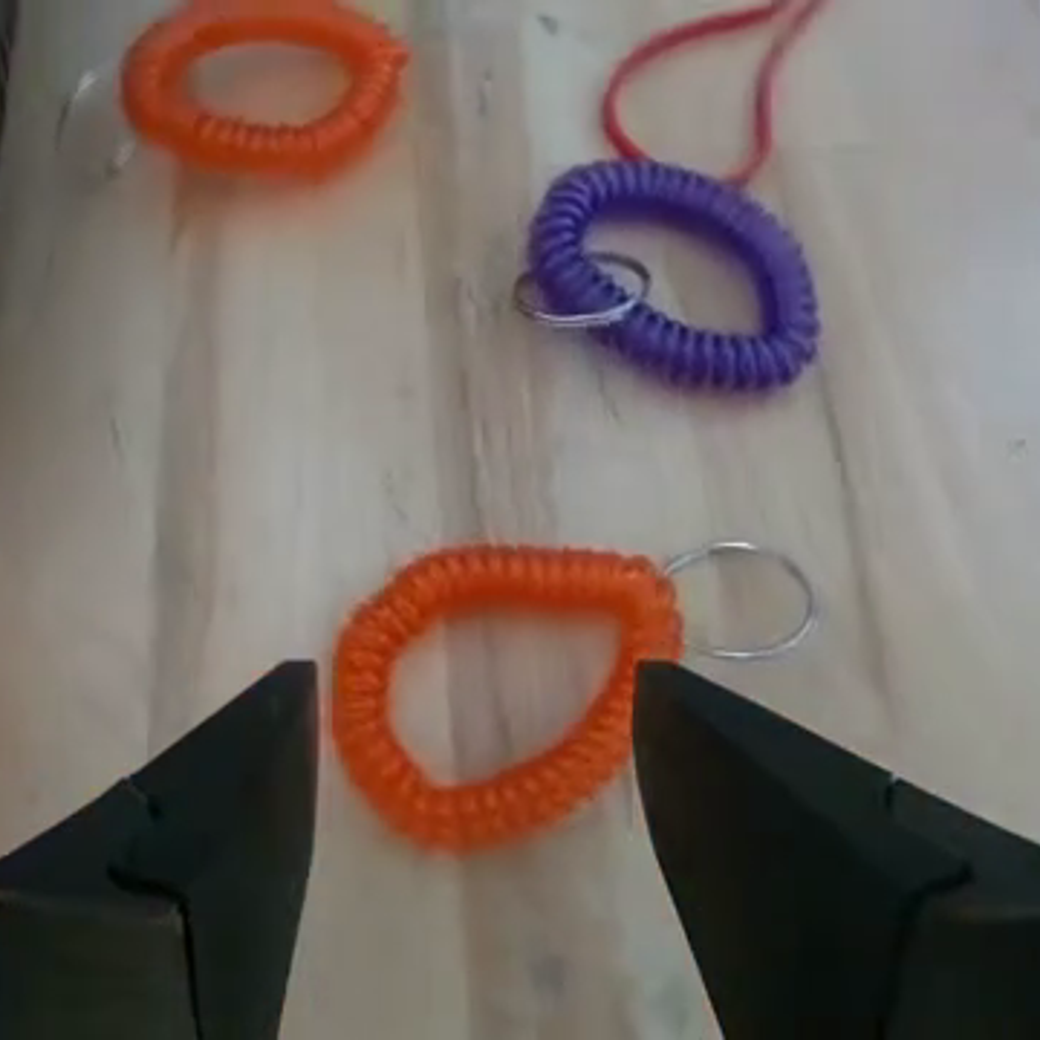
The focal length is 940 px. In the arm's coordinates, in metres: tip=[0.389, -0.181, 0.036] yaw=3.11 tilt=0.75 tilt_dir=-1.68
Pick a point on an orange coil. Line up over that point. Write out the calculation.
Orange coil: at (466, 819)
Where the gripper would land: (433, 749)
Gap right in the picture ≈ 0.004 m
Gap up in the picture ≈ -0.011 m
Picture right, in the arm's axes = (cos(yaw), sin(yaw)) = (cos(3.11), sin(3.11)) = (-1.000, 0.032)
Picture up, in the arm's axes = (-sin(yaw), cos(yaw)) = (-0.032, -1.000)
Move = gap right × picture right + gap up × picture up = 0.004 × (-1.000, 0.032) + (-0.011) × (-0.032, -1.000) = (-0.004, 0.011) m
Goal = tip + move = (0.389, -0.181) + (-0.004, 0.011) = (0.385, -0.170) m
Distance to move = √((-0.004)² + 0.011²) = 0.012 m
Lined up already (within 0.02 m)? 0.012 < 0.02, so yes
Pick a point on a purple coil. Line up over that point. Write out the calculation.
Purple coil: at (703, 359)
Where the gripper would land: (433, 749)
Gap right in the picture ≈ 0.048 m
Gap up in the picture ≈ 0.066 m
Picture right, in the arm's axes = (cos(yaw), sin(yaw)) = (cos(3.11), sin(3.11)) = (-1.000, 0.032)
Picture up, in the arm's axes = (-sin(yaw), cos(yaw)) = (-0.032, -1.000)
Move = gap right × picture right + gap up × picture up = 0.048 × (-1.000, 0.032) + 0.066 × (-0.032, -1.000) = (-0.050, -0.064) m
Goal = tip + move = (0.389, -0.181) + (-0.050, -0.064) = (0.339, -0.245) m
Distance to move = √((-0.050)² + (-0.064)²) = 0.081 m
Lined up already (within 0.02 m)? 0.081 ≥ 0.02, so no
